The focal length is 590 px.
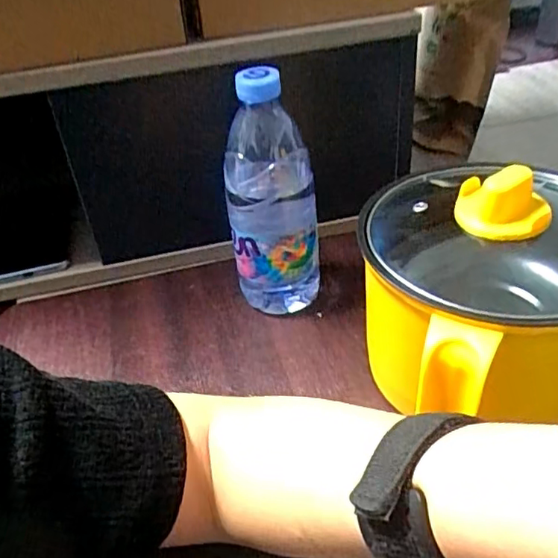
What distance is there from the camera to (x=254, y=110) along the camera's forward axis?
1.401 ft

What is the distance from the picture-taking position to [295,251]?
46.3 cm

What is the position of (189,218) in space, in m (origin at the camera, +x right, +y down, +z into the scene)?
(-0.095, -0.064, 0.617)

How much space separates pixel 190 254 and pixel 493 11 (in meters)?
0.373

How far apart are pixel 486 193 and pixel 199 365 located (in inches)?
10.42

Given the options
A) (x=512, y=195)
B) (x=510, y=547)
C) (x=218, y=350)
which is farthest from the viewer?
(x=218, y=350)

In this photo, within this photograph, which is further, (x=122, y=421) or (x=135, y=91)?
(x=135, y=91)

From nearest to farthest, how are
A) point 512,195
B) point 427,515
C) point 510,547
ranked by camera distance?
point 510,547
point 427,515
point 512,195

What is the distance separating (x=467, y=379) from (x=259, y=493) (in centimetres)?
11.8

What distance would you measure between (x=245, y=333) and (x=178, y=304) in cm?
7.7

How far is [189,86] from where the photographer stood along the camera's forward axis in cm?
47.5

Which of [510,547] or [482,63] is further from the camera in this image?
[482,63]

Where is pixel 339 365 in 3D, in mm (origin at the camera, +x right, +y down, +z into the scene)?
(47, 67, 455)

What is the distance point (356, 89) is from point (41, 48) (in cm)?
27.3

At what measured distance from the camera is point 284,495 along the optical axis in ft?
0.886

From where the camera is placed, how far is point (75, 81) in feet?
1.558

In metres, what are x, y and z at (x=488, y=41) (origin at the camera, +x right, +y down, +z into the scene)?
(0.201, -0.228, 0.563)

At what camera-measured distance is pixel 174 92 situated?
0.492 metres

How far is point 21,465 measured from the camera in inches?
9.91

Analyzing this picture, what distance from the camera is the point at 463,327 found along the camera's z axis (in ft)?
1.001

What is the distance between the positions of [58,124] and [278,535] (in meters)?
0.397

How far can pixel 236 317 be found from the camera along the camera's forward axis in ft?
1.697
